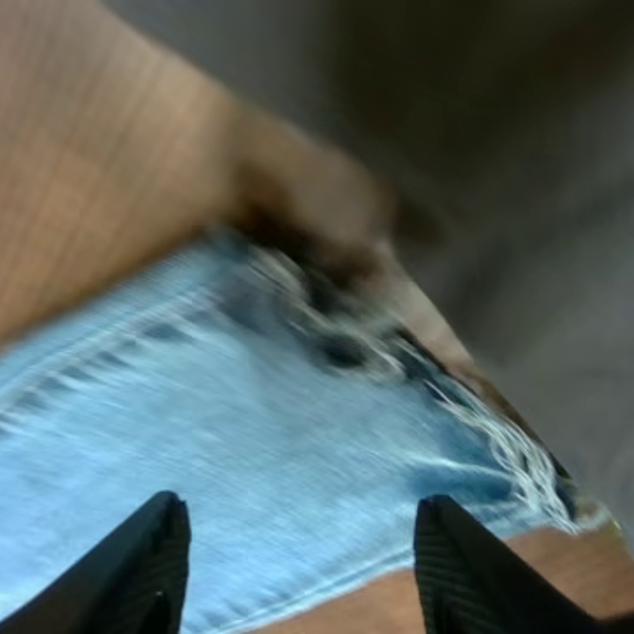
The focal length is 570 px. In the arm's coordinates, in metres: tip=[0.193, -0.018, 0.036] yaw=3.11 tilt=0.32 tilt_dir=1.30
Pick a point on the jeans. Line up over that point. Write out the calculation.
Jeans: at (231, 397)
Spot straight below the gripper: (316, 331)
Offset right in the picture ≈ -0.022 m
Offset up in the picture ≈ -0.027 m
Picture right, in the arm's axes = (cos(yaw), sin(yaw)) = (cos(3.11), sin(3.11)) = (-1.000, 0.032)
Picture up, in the arm's axes = (-sin(yaw), cos(yaw)) = (-0.032, -1.000)
Move = offset right · picture right + offset up · picture up = -0.022 · (-1.000, 0.032) + (-0.027) · (-0.032, -1.000) = (0.023, 0.026) m
Goal = tip + move = (0.193, -0.018) + (0.023, 0.026) = (0.216, 0.008) m
Distance to move = √(0.023² + 0.026²) = 0.035 m
Lined up before moving (within 0.02 m)? 0.035 ≥ 0.02, so no
